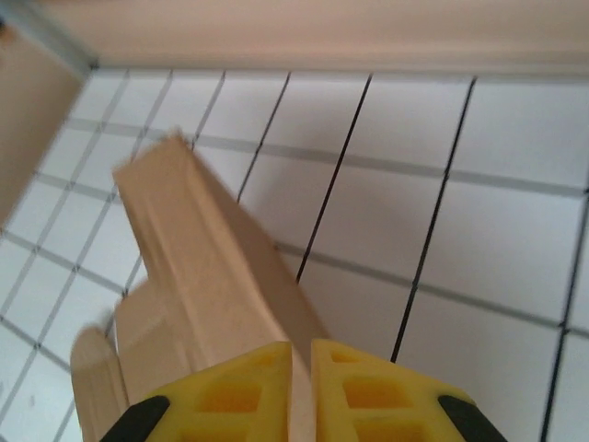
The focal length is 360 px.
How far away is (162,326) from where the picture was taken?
37.5 centimetres

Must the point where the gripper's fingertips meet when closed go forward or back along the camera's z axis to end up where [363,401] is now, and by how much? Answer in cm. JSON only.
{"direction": "back", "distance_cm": 2.2}

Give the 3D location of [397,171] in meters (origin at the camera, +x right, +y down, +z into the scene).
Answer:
(0.094, -0.048, 0.331)

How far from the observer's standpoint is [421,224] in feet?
1.000

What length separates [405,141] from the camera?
33.7 cm

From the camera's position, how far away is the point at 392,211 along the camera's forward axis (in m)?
0.319

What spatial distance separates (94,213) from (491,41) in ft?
1.634

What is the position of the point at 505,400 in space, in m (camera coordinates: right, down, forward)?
(0.142, 0.117, 0.241)

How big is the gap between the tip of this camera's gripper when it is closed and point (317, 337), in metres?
0.190

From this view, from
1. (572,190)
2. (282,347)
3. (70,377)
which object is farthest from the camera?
(70,377)

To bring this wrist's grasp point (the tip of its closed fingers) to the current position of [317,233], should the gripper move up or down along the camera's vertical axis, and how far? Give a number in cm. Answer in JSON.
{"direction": "up", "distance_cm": 2.6}

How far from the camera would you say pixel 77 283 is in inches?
17.69

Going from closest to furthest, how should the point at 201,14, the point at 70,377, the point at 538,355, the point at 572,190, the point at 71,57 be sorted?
1. the point at 538,355
2. the point at 572,190
3. the point at 70,377
4. the point at 201,14
5. the point at 71,57

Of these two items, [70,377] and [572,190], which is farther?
[70,377]

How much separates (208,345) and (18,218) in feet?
1.809

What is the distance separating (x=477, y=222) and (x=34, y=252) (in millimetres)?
558

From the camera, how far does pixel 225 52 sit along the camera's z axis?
0.490 meters

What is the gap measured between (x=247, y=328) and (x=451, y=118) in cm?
27.3

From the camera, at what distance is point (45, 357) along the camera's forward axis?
1.399 ft

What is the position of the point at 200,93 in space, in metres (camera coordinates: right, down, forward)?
(-0.125, -0.175, 0.482)

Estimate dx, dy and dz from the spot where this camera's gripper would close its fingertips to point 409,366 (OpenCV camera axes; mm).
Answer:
(85, 72, 179)

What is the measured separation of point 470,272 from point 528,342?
5.9 centimetres

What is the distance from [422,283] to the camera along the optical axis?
288mm

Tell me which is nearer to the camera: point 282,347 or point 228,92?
point 282,347

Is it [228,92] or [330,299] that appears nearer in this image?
[330,299]

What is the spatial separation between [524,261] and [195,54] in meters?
0.483

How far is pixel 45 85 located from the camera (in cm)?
62.0
